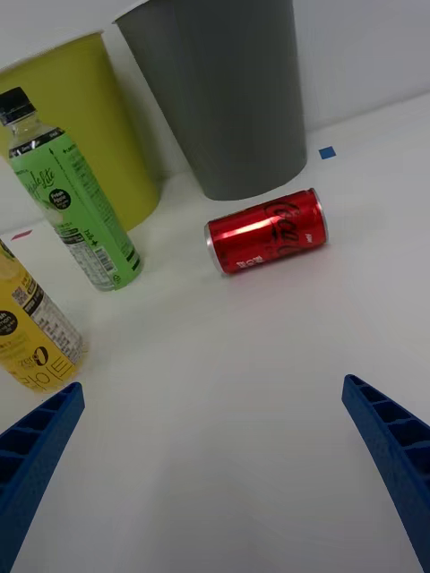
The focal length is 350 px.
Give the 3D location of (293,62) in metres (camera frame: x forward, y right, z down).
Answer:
(0.397, 0.091, -0.257)

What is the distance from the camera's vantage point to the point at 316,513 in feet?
0.559

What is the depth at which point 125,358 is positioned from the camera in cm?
30.3

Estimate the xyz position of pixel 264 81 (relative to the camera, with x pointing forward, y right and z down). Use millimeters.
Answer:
(379, 55, -223)

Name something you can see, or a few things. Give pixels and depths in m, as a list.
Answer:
- red can [267,231]: 0.306 m

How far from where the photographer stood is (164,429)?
236mm

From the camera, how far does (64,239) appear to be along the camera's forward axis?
0.357m

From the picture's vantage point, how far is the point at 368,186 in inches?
15.01

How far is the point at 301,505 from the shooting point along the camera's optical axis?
0.175m

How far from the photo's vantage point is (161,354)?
292 mm

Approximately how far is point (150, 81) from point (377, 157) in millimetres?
285

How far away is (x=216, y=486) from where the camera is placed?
196 mm

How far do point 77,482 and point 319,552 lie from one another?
0.154 meters

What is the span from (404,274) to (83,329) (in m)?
0.298

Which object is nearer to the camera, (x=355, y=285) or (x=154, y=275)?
(x=355, y=285)

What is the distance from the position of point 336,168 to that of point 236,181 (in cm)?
12.7

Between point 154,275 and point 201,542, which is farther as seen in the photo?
point 154,275

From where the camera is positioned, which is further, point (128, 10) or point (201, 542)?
point (128, 10)
